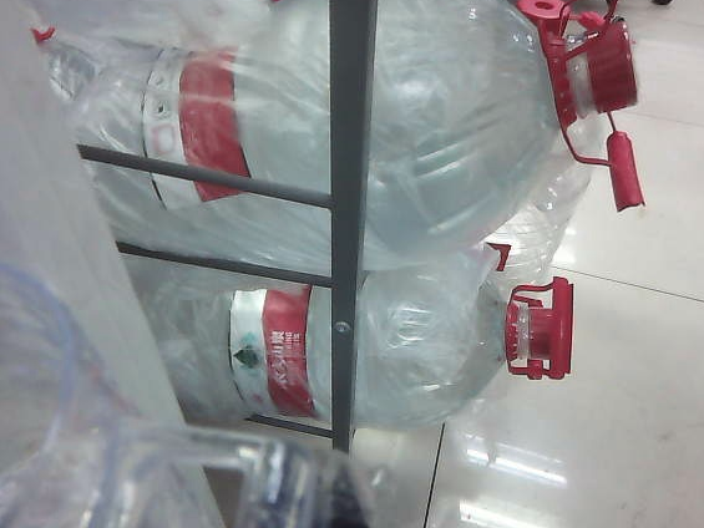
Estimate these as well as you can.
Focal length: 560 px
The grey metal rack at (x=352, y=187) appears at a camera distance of 0.348 meters.
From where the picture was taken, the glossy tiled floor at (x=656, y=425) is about 0.842 meters away.
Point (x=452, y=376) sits 0.602 meters from the camera.
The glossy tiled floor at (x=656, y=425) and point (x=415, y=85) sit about 0.720 meters from each other.
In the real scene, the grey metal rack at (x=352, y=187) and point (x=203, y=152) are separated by 0.153 meters, point to point.
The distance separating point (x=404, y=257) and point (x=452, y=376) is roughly 0.204 meters.
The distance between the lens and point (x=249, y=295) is 0.654 meters.
